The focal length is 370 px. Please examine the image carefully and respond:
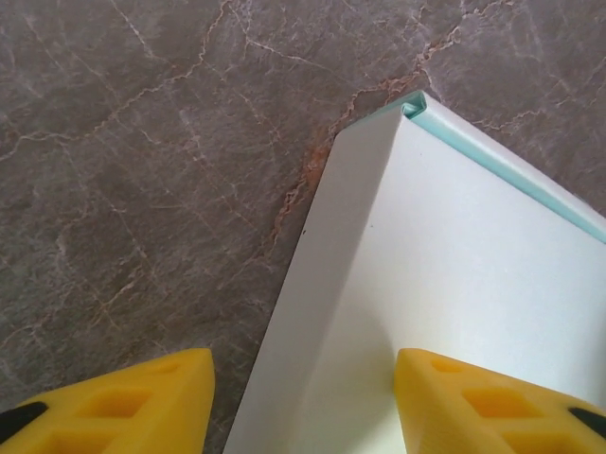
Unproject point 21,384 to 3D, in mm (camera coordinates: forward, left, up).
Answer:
(95, 72, -41)

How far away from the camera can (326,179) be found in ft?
0.40

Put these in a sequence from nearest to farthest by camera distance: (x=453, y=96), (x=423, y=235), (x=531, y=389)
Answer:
(x=531, y=389), (x=423, y=235), (x=453, y=96)

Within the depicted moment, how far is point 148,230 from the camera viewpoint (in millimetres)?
107

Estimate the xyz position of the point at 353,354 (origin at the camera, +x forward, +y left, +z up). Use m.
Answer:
(0.086, -0.013, -0.029)

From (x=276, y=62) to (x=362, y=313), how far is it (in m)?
0.09

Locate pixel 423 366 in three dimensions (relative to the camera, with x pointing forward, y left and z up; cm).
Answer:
(7.8, -2.6, -2.9)

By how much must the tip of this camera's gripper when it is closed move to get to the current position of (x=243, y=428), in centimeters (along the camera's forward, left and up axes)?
(1.4, 1.7, -2.4)

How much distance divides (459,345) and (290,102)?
0.296ft

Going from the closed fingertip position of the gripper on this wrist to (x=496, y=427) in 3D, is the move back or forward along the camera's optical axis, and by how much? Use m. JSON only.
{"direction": "back", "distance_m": 0.036}

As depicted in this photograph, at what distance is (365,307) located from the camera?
88mm

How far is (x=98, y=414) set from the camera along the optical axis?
6.9 cm

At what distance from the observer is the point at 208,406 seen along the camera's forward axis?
91 mm

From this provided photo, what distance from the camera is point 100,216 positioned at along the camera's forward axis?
0.10 meters

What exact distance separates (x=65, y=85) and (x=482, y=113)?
0.15m

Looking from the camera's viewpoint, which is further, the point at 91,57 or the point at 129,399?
the point at 91,57

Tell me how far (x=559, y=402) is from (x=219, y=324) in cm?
8.7

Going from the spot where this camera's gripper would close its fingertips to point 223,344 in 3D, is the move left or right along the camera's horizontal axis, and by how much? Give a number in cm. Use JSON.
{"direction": "left", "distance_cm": 2.5}

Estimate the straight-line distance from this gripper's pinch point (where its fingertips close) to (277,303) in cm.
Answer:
3.1

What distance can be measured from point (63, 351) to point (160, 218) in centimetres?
4.3

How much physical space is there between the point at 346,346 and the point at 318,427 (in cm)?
1.9

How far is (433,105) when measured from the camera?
9.2cm

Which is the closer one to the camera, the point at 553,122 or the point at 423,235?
the point at 423,235

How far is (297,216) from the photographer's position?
0.413ft

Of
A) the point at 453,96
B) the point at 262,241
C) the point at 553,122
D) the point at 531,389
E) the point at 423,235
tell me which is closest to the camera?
the point at 531,389

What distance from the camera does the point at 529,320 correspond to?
11.3 centimetres

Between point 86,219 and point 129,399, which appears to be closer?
point 129,399
